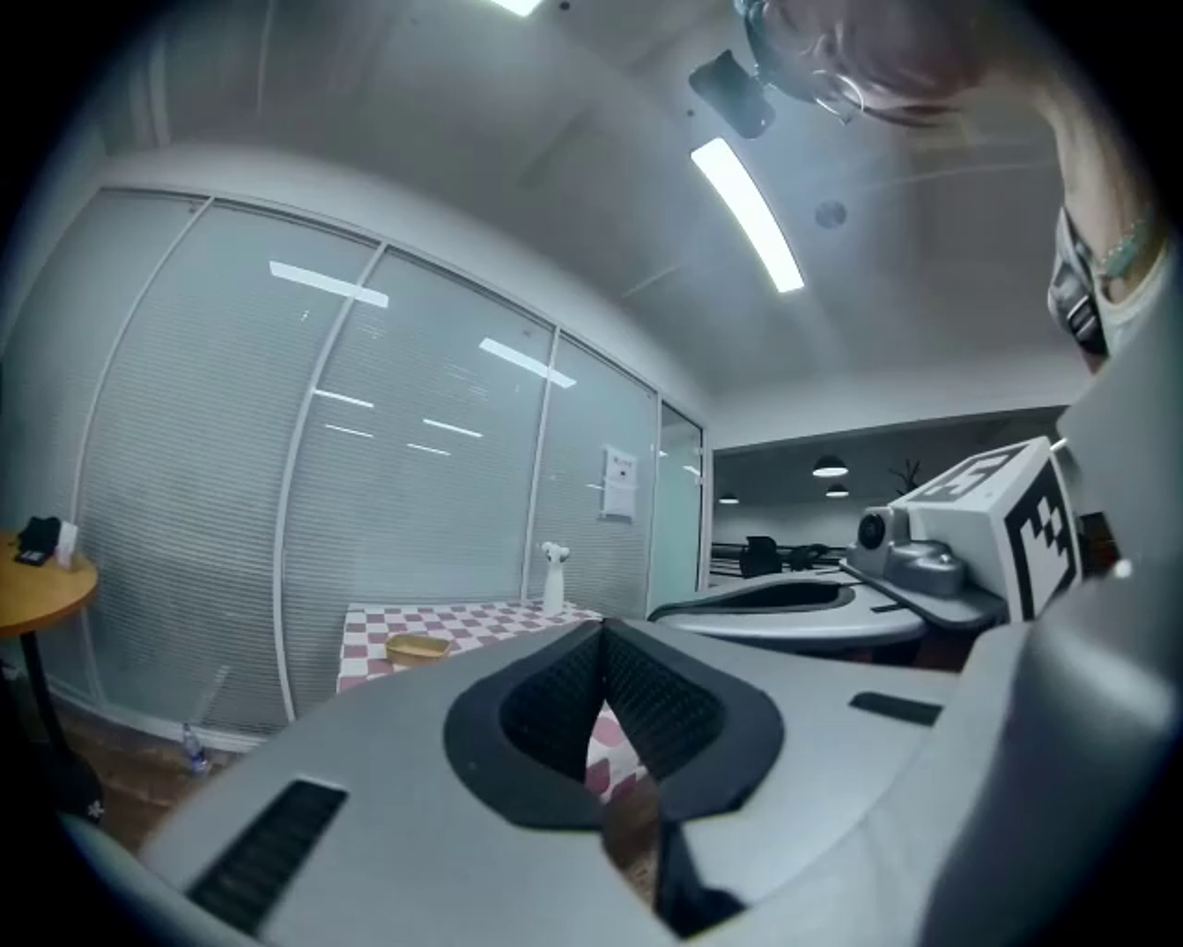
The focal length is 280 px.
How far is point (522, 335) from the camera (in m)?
1.455
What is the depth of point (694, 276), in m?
1.939
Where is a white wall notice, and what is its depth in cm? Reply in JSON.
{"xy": [618, 483], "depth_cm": 188.2}
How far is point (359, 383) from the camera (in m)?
0.909
